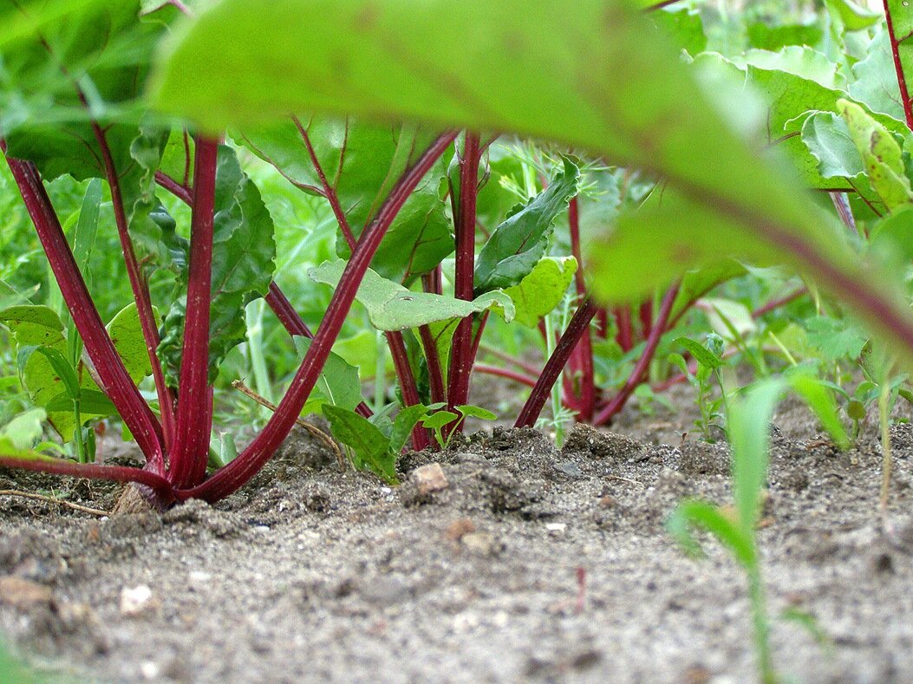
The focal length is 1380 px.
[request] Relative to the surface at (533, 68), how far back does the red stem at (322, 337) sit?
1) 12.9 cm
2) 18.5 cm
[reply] 1)
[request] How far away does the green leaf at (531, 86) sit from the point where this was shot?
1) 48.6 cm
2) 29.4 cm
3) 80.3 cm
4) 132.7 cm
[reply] 2)
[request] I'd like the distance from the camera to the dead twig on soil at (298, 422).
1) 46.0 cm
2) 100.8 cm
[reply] 1)
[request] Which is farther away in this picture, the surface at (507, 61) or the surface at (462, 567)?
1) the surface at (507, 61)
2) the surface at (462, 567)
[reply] 2)
